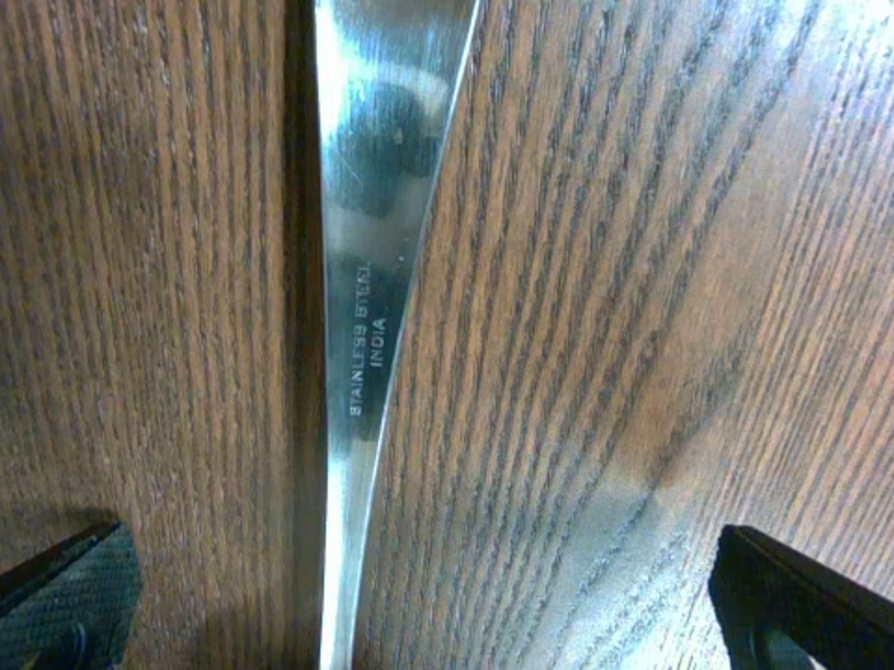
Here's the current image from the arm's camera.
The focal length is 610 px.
Q: How far do I need to slide sideways to line up with the shiny metal utensil? Tell me briefly.
A: 0.3 centimetres to the left, more or less.
Q: Figure out if the end effector must move up or down in its own image frame to point at the shiny metal utensil. Tell me briefly.
A: Move up in the image.
Q: Compute the distance along the gripper's forward axis from the finger tips to the shiny metal utensil. Tell me briefly.
A: Around 0.7 centimetres to go.
